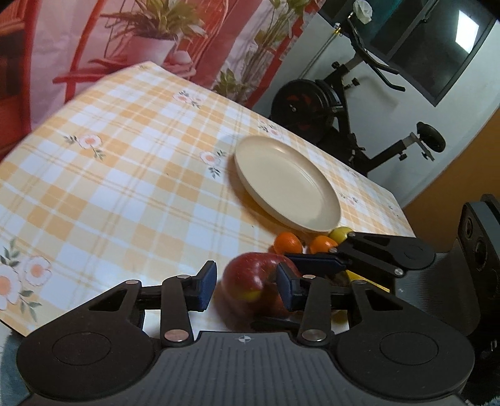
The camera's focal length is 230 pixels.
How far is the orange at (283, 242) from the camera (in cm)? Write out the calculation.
Real size ≈ 3.0 cm
Opposite edges: (273, 243), (300, 242)
Size in the image = √((300 − 273)² + (243 − 242)²) = 27 px
Distance from the camera = focal length × real size / size in the image = 230 × 3.0 / 27 = 25.6 cm
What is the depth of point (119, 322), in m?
0.06
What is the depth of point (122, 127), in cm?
27.2
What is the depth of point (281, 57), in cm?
89.9
